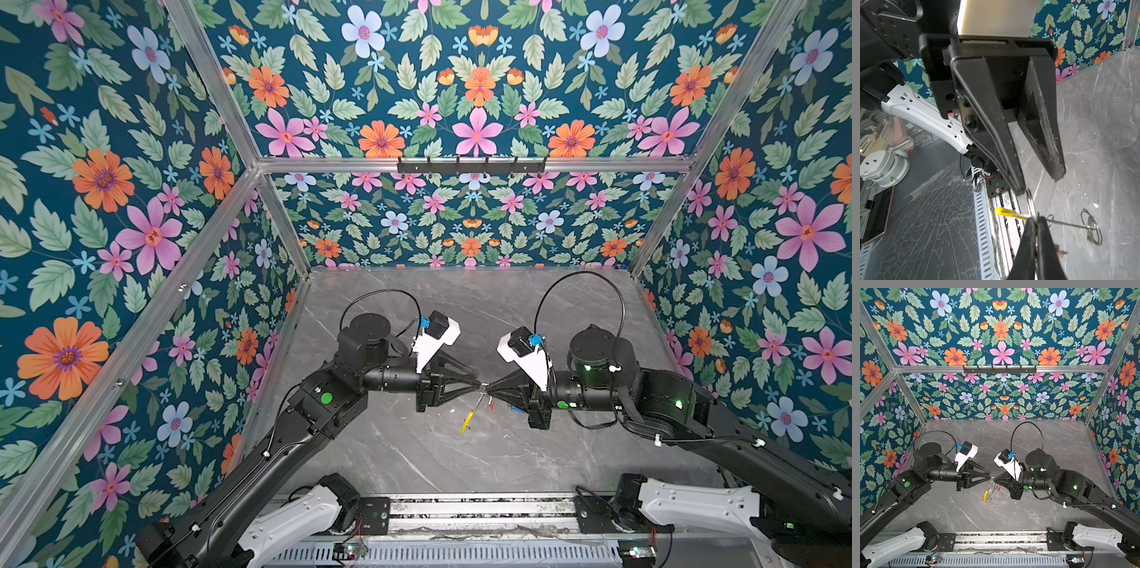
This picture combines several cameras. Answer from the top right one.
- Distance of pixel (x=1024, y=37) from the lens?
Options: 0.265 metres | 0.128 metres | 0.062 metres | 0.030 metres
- 0.128 metres
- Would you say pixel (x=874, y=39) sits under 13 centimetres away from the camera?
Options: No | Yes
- No
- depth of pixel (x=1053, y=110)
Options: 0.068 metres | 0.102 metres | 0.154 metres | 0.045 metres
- 0.102 metres
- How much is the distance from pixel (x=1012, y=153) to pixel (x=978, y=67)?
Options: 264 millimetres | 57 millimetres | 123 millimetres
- 57 millimetres
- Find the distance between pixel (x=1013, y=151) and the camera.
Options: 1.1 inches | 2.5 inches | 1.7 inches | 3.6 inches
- 3.6 inches
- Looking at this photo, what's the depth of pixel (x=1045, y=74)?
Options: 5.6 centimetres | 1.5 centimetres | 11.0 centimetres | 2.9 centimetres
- 11.0 centimetres
